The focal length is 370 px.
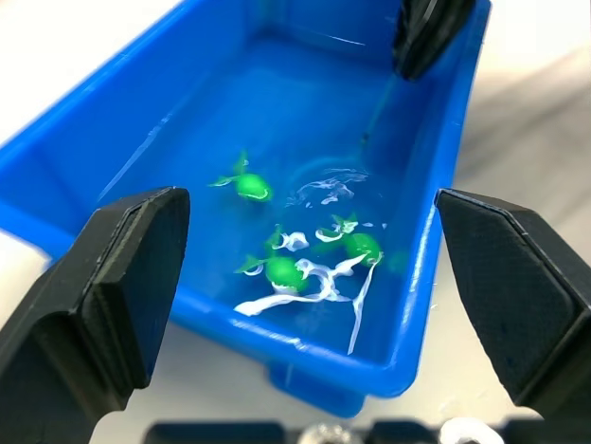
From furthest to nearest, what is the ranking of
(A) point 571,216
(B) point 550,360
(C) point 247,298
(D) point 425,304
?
(A) point 571,216
(C) point 247,298
(D) point 425,304
(B) point 550,360

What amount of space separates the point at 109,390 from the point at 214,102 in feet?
0.791

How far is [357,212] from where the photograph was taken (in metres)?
0.220

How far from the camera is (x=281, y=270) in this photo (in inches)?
7.48

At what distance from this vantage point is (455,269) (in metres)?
0.091

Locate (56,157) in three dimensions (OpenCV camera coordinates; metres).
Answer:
(-0.114, -0.031, 0.175)

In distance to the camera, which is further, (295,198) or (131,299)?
(295,198)

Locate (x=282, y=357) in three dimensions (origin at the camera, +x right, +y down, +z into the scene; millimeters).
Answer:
(-4, 44, 122)

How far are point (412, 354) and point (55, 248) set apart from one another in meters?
0.137

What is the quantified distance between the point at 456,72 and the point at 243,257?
0.165m

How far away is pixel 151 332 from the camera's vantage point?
0.229 ft

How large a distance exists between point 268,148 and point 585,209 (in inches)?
9.17

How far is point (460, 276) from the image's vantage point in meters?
0.088

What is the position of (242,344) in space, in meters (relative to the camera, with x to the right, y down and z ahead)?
(-0.018, 0.042, 0.126)

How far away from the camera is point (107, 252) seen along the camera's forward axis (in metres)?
0.061

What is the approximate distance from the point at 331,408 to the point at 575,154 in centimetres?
28.5

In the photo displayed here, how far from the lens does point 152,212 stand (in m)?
0.071

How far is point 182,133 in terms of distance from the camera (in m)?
0.250

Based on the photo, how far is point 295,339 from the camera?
12.4cm

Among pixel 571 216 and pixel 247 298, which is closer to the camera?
pixel 247 298

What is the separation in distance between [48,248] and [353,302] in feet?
0.444

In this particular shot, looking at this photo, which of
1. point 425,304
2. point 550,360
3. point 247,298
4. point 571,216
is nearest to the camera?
point 550,360
